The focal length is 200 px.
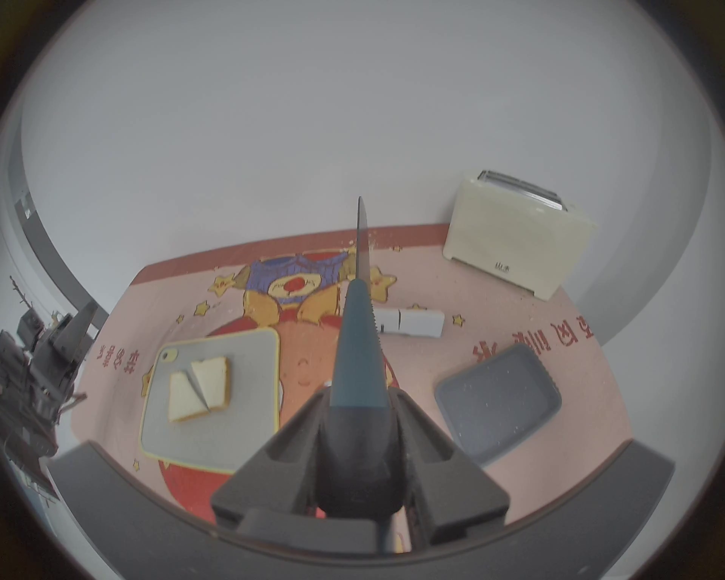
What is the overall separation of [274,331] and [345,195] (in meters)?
0.311

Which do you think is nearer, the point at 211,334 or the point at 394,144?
the point at 211,334

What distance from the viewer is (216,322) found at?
0.294 metres

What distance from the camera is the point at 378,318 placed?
0.840 ft

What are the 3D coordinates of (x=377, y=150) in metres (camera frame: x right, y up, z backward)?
(0.030, 0.272, -0.335)

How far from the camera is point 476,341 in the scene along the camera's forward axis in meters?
0.245

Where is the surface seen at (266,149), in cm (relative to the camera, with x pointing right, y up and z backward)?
(-18.9, 27.8, -31.6)

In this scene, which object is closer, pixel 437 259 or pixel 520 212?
pixel 520 212

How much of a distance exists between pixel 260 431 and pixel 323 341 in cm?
13.9

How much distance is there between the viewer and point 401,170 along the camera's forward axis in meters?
0.364

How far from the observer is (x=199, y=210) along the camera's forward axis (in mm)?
384

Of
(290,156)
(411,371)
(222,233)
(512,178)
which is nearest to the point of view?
(411,371)

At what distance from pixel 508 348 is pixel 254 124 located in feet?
1.863

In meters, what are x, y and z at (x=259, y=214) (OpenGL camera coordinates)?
(-0.241, 0.177, -0.415)

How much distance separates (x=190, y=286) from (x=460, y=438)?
0.567 m

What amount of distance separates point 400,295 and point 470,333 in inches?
4.82

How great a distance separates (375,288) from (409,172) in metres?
0.258

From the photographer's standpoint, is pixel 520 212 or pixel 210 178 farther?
pixel 210 178

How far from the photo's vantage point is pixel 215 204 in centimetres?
38.1

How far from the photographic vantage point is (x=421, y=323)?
251mm

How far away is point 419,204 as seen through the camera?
1.379 ft

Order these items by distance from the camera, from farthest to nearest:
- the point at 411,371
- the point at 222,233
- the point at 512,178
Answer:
the point at 222,233, the point at 512,178, the point at 411,371

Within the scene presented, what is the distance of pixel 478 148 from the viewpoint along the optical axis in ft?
1.055
